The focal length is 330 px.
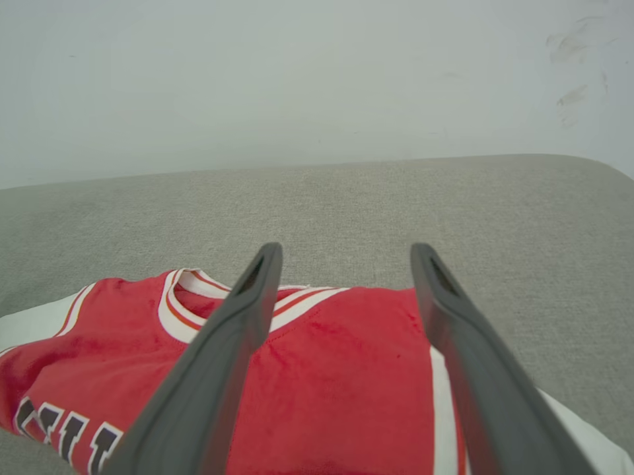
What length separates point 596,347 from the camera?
0.194 m

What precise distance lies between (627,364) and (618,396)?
27 mm

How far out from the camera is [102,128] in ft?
2.143

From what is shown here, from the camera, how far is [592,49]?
461mm

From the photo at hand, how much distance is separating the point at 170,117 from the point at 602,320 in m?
0.691

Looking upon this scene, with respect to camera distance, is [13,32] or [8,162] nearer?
[13,32]

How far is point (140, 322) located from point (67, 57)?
0.601 metres

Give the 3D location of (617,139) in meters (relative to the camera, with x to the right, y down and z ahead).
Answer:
(0.556, -0.183, 0.538)

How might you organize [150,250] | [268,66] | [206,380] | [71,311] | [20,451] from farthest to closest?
[268,66] > [150,250] > [71,311] > [20,451] > [206,380]

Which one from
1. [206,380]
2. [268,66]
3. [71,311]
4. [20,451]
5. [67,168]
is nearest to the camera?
[206,380]

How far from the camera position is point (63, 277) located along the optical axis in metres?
0.316

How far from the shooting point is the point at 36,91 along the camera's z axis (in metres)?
0.620

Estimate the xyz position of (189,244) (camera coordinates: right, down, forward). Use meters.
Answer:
(-0.125, 0.006, 0.327)

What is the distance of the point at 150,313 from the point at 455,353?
22.4 cm

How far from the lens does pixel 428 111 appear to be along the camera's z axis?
0.557 metres

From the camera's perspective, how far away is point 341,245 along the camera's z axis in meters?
0.296

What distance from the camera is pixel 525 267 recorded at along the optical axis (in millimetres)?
252

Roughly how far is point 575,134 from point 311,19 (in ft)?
1.667

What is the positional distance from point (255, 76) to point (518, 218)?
18.70 inches

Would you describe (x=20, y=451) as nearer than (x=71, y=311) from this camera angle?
Yes

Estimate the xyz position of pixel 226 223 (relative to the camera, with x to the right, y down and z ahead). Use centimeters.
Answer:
(-9.5, -1.6, 34.9)

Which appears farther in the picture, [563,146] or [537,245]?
[563,146]

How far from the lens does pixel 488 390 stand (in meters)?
0.062
